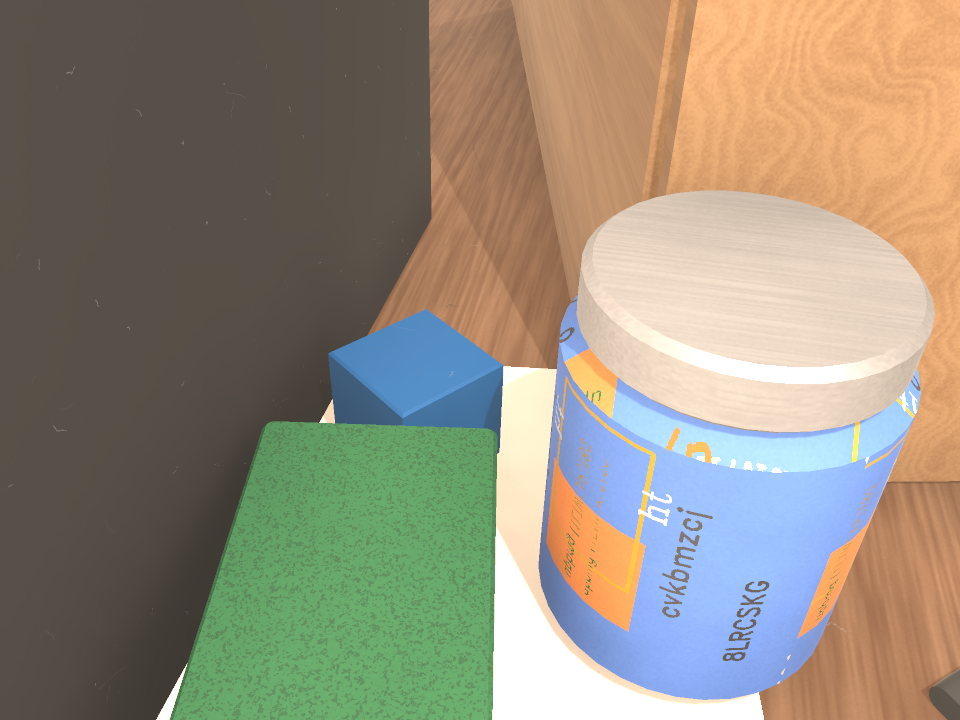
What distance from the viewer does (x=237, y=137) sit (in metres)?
0.201

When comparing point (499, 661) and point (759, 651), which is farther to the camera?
point (499, 661)

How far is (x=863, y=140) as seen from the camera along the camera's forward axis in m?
0.203

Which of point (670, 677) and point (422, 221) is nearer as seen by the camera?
point (670, 677)

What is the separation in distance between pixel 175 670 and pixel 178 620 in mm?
13

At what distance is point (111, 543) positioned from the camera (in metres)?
0.176

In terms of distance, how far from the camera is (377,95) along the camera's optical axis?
29.3cm

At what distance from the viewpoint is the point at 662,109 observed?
0.205 meters

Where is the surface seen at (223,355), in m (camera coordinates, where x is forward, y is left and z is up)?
(0.211, 0.060, 0.001)

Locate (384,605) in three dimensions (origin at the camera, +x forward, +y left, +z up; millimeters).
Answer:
(188, 20, -51)

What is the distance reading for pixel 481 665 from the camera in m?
0.178

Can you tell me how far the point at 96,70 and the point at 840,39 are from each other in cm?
14.5

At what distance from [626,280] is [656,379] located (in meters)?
0.022

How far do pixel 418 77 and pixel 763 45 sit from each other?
173 millimetres

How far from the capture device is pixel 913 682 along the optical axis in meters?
0.220

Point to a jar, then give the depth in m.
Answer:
(723, 434), 0.163 m

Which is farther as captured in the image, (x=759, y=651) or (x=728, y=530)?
(x=759, y=651)

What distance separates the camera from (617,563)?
7.50 inches
